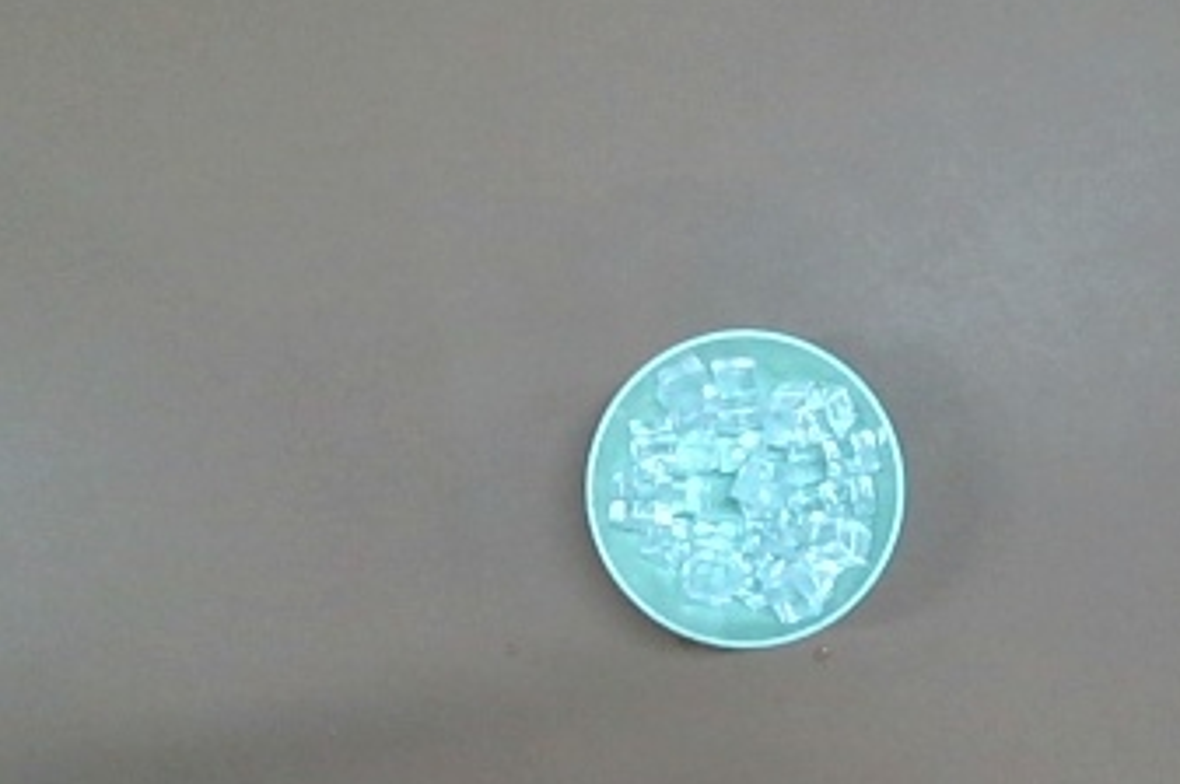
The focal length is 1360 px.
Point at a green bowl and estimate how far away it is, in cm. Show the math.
Location: (786, 362)
Edges: (586, 490), (905, 490)
Apparent size = 905 - 586 = 319 px
Physical size ≈ 13.7 cm
Depth = focal length * physical size / apparent size = 1360 * 13.7 / 319 = 58.4 cm
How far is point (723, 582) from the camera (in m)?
0.601
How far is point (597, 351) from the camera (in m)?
0.622
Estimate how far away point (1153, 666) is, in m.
0.634
